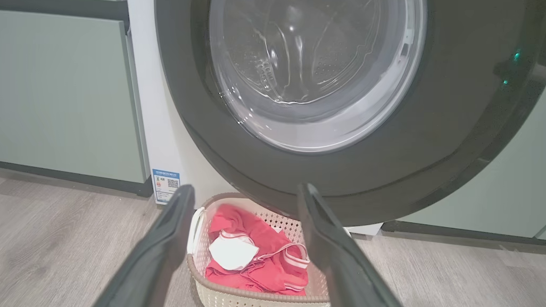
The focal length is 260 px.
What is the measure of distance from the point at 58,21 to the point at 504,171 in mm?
976

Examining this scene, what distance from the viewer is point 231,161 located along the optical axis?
53.1 cm

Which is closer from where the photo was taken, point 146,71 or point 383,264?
point 146,71

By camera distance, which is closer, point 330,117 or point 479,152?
point 479,152

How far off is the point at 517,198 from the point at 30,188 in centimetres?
133.3

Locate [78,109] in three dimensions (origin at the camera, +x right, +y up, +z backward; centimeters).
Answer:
(-43.5, 10.0, -55.7)

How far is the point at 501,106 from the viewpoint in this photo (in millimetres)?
233

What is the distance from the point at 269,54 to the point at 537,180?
682mm

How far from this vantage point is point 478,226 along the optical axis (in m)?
0.70

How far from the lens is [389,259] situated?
0.69 meters

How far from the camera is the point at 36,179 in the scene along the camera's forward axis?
2.432ft

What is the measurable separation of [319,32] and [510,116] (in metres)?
0.33

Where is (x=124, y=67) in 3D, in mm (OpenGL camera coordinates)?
(-293, 170, -507)

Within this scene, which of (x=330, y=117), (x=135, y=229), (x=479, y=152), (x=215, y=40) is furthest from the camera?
(x=135, y=229)

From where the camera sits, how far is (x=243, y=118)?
0.52 m

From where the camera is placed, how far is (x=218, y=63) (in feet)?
1.62

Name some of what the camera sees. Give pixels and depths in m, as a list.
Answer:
- blue label (166, 184): 0.646 m
- door (446, 151): 0.274 m
- white washing machine (149, 109): 0.536 m
- basket (259, 306): 0.422 m
- red clothes (269, 268): 0.525 m
- wooden floor (9, 273): 0.486 m

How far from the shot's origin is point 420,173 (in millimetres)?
295
